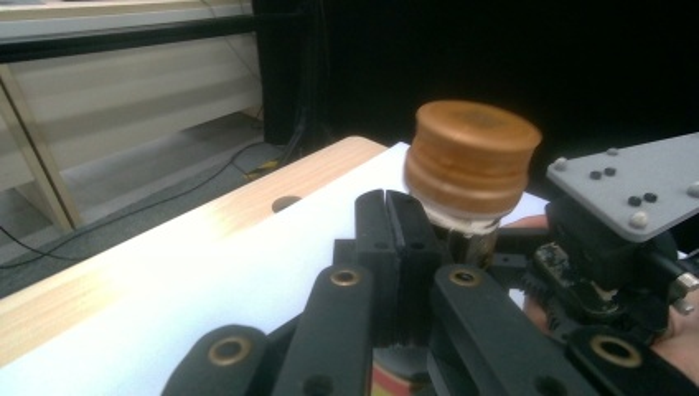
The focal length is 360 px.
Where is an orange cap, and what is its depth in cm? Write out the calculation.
Location: (472, 155)
Endpoints: (409, 148), (525, 186)
Size in pixels = √((525 - 409)² + (186 - 148)²) = 122 px
Physical size ≈ 3.9 cm
Distance = focal length × physical size / size in pixels = 360 × 3.9 / 122 = 11.5 cm
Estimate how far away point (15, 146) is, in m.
1.084
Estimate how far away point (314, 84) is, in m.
1.366
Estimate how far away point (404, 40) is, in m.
1.036
